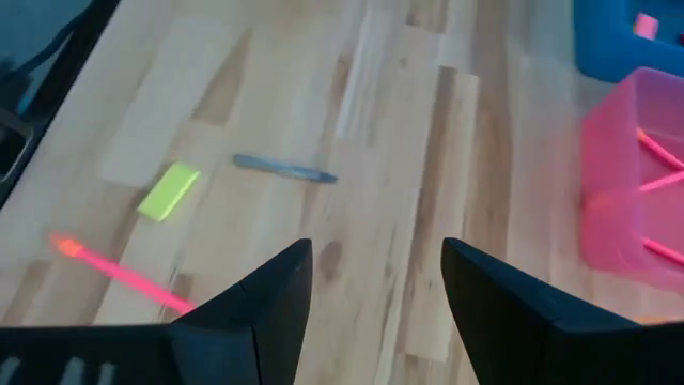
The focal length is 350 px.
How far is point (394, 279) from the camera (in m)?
0.288
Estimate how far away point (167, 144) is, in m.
0.290
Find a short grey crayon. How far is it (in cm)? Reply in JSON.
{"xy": [284, 169], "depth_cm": 30.0}
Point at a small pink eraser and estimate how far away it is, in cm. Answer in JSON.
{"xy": [644, 26], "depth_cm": 40.7}
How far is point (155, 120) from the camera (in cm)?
29.5
